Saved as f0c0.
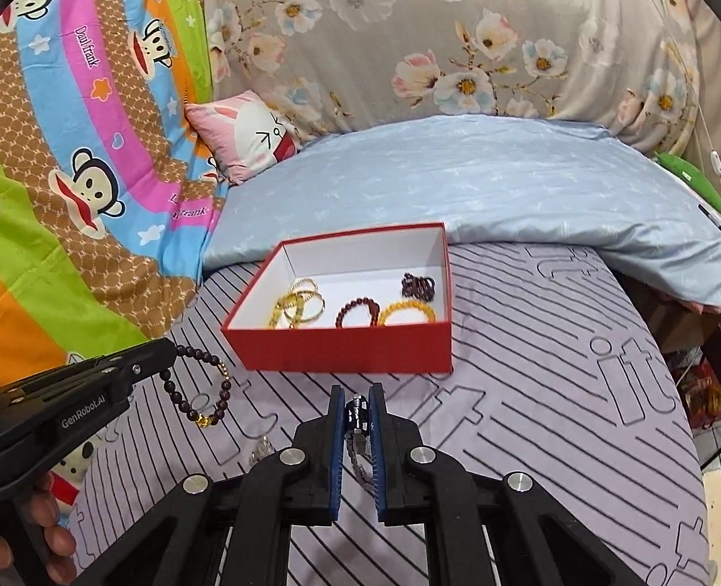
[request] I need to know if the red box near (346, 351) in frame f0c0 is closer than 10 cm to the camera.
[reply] No.
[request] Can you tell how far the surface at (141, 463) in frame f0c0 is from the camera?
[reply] Around 25.1 cm.
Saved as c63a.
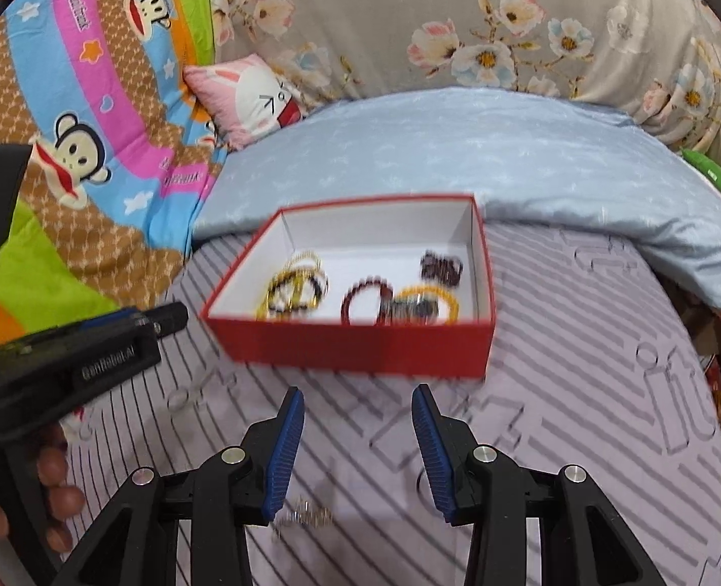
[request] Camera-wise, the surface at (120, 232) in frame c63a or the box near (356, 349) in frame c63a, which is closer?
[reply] The box near (356, 349) in frame c63a.
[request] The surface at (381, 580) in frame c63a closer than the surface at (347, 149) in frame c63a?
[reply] Yes.
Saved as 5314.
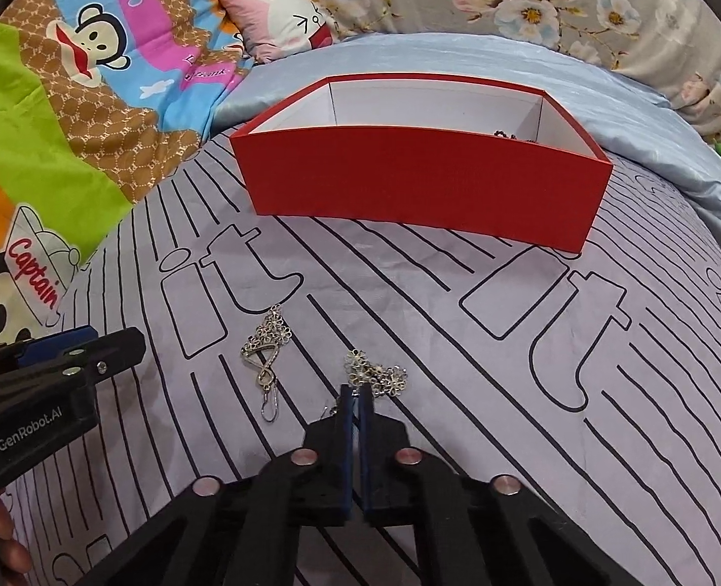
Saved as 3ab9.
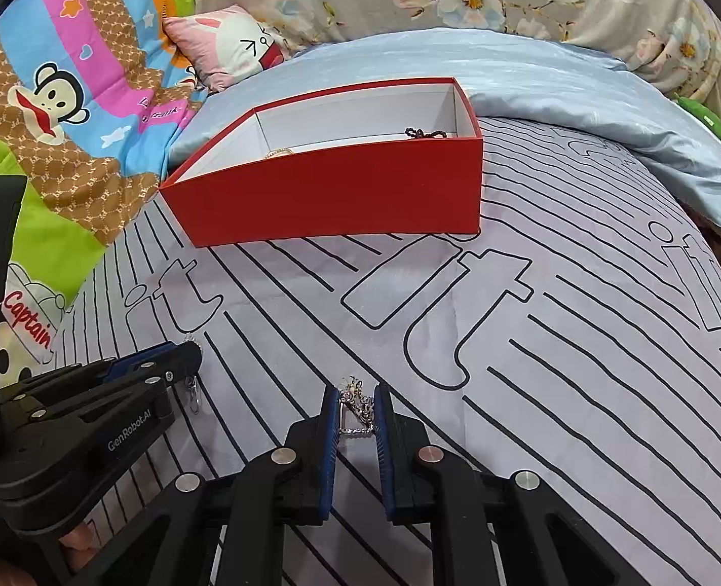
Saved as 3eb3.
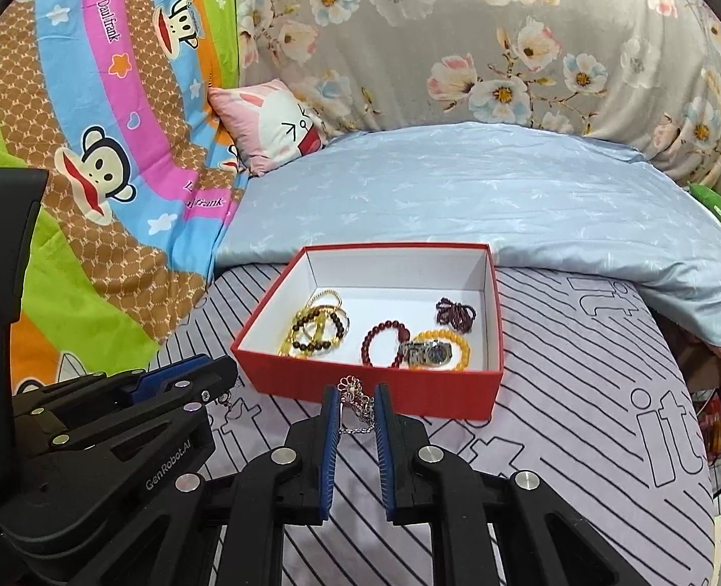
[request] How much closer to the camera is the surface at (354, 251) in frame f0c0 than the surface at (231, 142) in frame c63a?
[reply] 38.7 cm.
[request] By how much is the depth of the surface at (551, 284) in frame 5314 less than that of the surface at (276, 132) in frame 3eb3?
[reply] 72.9 cm.
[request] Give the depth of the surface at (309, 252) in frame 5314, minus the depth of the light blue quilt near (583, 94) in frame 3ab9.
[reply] -13.3 cm.
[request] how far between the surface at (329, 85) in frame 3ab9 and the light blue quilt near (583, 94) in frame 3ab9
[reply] Around 39.9 cm.
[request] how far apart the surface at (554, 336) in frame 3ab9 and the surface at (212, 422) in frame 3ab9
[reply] Around 18.0 cm.
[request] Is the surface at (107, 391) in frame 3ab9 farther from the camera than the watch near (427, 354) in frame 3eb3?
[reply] No.
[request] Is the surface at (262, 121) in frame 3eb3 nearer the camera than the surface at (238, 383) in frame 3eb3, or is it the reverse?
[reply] The surface at (238, 383) in frame 3eb3.
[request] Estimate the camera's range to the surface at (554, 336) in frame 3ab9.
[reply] Around 13.3 cm.
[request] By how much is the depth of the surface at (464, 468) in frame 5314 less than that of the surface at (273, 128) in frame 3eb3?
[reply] 76.8 cm.
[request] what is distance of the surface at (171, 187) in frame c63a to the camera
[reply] Around 54.2 cm.
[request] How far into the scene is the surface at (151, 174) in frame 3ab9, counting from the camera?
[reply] Around 39.6 cm.
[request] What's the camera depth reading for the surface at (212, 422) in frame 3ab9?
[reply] Around 14.1 cm.
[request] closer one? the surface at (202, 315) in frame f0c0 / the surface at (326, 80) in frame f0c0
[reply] The surface at (202, 315) in frame f0c0.
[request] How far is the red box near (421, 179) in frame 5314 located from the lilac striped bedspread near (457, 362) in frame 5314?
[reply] Around 9.9 cm.
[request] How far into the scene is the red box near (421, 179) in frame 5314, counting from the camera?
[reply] Around 16.4 cm.
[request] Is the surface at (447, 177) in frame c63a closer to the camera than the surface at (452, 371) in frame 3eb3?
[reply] No.
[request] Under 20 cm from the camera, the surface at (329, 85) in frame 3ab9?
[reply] No.
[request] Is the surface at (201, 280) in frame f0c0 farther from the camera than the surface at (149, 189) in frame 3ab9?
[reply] Yes.
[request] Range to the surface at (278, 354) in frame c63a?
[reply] Around 24.8 cm.
